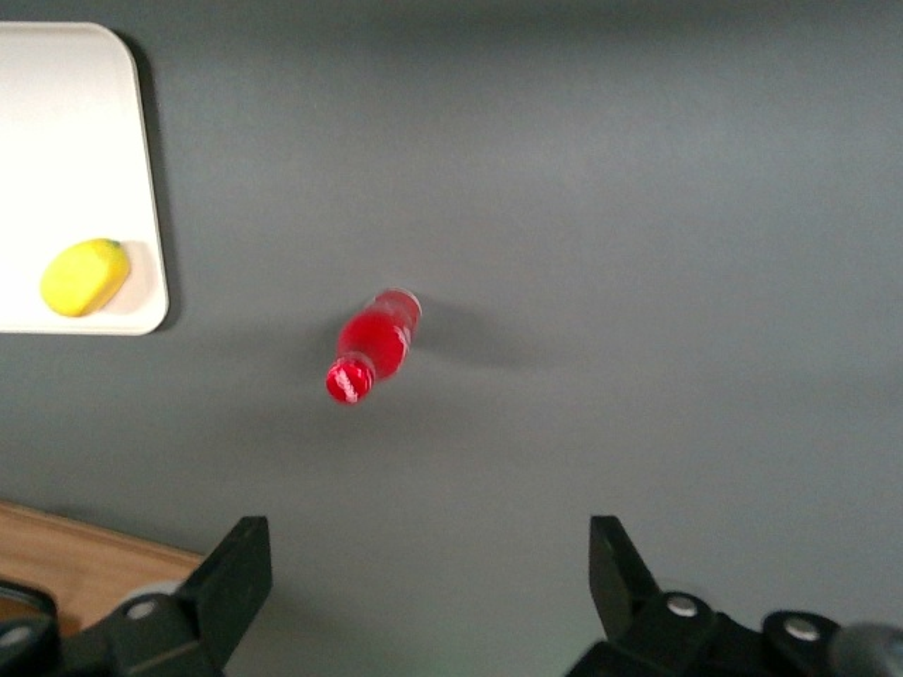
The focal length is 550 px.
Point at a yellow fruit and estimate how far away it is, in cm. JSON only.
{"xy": [86, 275], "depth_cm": 46.3}
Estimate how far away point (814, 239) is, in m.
0.477
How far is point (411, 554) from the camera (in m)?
0.578
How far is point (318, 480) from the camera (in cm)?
55.8
